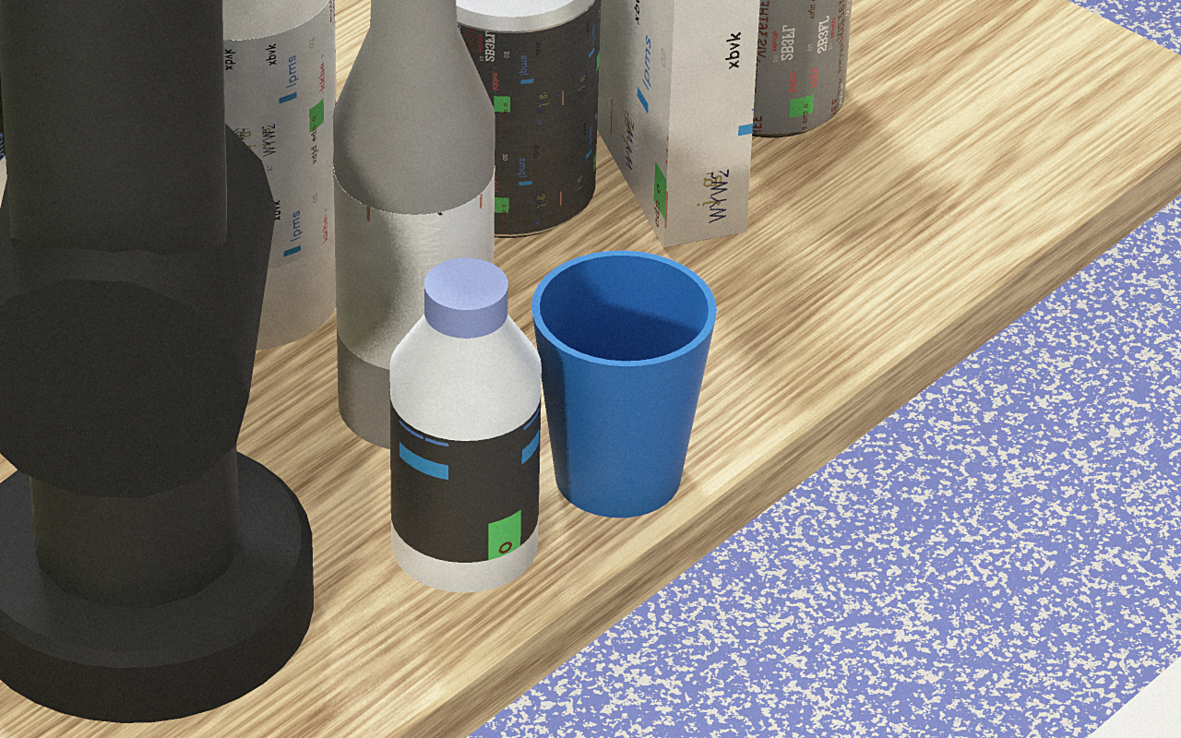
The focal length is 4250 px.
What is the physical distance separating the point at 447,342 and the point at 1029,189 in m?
0.355

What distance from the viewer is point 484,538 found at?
5.123ft

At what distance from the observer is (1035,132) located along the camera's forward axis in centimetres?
180.9

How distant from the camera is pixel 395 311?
1.595 metres

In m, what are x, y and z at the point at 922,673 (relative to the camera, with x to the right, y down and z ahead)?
(0.225, 0.207, 2.889)

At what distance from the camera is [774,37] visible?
5.785 feet

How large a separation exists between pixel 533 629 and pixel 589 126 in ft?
0.838

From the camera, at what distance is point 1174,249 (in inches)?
128.32

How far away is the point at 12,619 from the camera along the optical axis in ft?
4.952

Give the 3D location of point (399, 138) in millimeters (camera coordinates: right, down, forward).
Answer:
(-70, -84, 1548)

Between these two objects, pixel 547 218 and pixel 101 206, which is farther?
pixel 547 218

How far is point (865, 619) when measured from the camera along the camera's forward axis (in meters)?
2.929

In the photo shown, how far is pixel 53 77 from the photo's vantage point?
1371 millimetres

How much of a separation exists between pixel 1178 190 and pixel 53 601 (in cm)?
56.1

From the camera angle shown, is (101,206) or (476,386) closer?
(101,206)

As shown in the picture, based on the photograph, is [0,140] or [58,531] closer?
[58,531]

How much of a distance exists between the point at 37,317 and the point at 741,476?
333 mm
